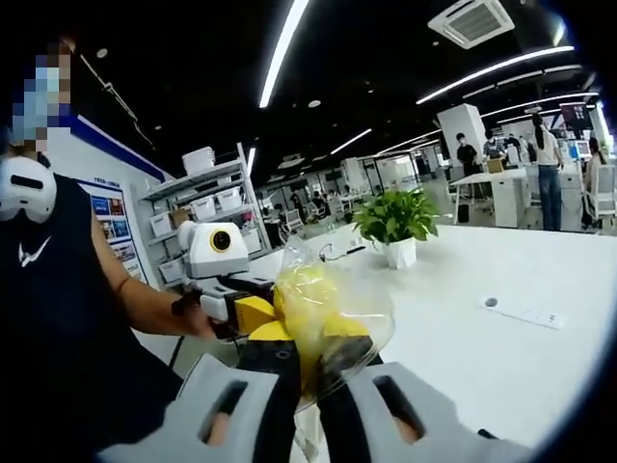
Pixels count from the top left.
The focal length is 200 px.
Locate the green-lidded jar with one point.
no green-lidded jar in this image
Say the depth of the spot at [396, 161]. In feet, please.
16.2
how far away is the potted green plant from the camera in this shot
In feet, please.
2.2
